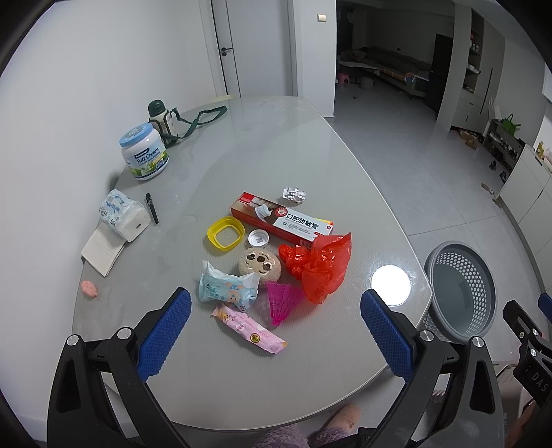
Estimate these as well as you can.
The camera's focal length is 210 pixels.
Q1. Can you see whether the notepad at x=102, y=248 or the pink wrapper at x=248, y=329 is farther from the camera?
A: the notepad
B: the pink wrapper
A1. A

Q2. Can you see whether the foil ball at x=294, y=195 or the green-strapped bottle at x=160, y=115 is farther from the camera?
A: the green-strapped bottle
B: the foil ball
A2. A

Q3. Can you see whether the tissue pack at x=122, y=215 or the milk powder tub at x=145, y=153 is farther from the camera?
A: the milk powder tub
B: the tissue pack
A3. A

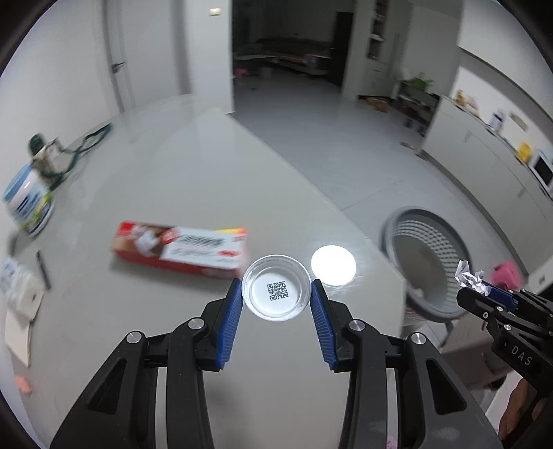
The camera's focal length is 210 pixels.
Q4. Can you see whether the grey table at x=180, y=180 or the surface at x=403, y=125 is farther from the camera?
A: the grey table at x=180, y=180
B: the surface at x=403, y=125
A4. B

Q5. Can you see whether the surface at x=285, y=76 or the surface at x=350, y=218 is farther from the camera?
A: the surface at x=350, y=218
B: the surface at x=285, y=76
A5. B

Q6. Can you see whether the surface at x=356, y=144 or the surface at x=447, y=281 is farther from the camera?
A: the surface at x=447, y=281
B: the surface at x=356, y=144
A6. B

